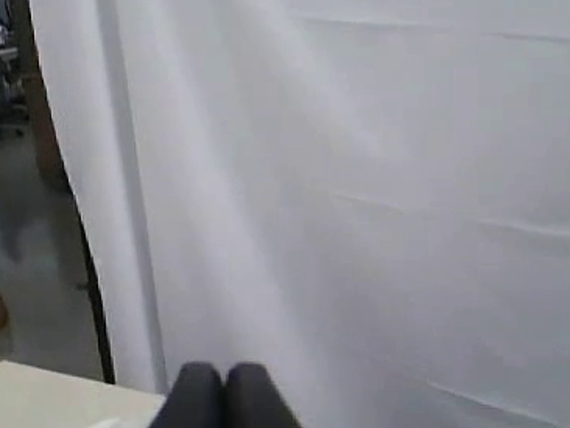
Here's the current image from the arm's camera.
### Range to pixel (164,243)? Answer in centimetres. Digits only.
115.2

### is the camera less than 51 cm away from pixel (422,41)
No.

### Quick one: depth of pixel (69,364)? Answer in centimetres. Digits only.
261.6

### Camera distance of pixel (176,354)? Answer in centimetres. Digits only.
121.8

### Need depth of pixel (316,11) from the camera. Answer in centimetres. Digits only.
107.2

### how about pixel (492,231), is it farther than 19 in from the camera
Yes.

